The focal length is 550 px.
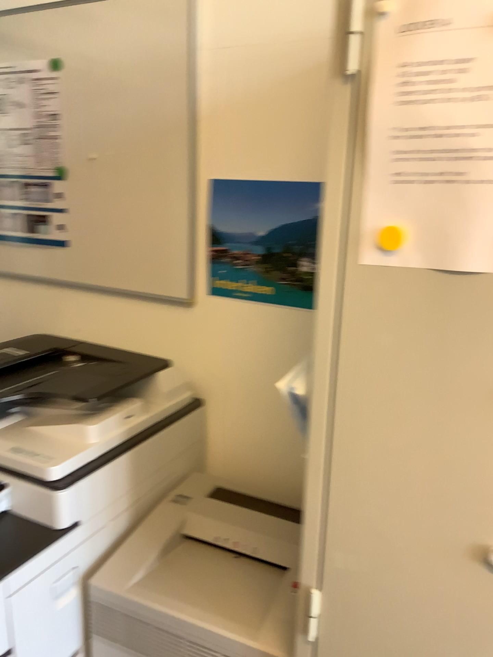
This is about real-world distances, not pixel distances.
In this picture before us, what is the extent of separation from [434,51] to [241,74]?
2.44ft

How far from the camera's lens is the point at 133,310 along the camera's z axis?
1.55 metres

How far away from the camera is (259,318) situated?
1364 millimetres

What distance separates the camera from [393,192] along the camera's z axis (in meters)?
0.65

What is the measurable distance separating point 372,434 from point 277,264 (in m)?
0.66

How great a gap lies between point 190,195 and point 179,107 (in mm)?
209

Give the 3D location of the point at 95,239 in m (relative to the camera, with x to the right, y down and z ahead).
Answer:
(-0.43, -0.24, 1.56)

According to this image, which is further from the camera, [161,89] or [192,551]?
[161,89]

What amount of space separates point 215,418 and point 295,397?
0.53 metres

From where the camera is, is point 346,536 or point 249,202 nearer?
point 346,536

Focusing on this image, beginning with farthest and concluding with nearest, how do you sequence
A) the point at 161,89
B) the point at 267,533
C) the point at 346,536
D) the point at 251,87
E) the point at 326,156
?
the point at 161,89, the point at 251,87, the point at 267,533, the point at 346,536, the point at 326,156

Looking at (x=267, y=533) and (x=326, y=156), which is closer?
(x=326, y=156)

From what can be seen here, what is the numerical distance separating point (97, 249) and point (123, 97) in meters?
0.42

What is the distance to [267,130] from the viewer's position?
1263 millimetres

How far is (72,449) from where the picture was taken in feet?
3.62

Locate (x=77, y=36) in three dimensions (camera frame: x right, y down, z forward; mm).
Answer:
(-443, -751, 1439)

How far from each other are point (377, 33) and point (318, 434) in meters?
0.51

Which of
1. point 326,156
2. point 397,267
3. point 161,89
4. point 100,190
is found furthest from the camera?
point 100,190

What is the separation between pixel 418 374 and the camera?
0.68 meters

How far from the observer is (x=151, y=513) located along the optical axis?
48.3 inches

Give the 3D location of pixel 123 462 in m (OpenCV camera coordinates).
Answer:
(-0.26, 0.30, 1.15)

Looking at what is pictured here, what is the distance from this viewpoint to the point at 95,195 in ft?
5.00

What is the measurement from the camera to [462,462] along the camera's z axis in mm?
672
